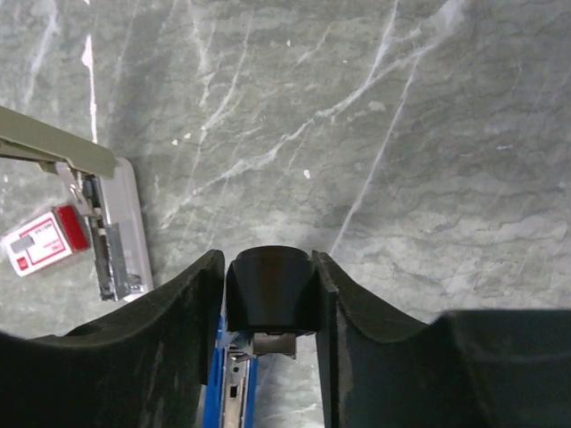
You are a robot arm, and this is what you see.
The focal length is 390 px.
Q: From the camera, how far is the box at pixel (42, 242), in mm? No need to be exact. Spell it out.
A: two hundred ninety-six millimetres
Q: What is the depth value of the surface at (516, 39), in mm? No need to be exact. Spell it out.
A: one hundred eighty-three millimetres
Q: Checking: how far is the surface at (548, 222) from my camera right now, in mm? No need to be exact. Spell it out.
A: one hundred ninety-three millimetres
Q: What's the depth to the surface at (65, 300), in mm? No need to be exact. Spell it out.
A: three hundred twenty-two millimetres
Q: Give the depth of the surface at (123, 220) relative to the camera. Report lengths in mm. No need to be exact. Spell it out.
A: two hundred sixty-three millimetres
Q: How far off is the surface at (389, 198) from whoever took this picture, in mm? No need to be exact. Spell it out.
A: two hundred seventeen millimetres
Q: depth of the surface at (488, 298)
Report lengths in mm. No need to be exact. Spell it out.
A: two hundred nine millimetres
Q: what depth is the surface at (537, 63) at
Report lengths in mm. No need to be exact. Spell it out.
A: one hundred eighty-two millimetres
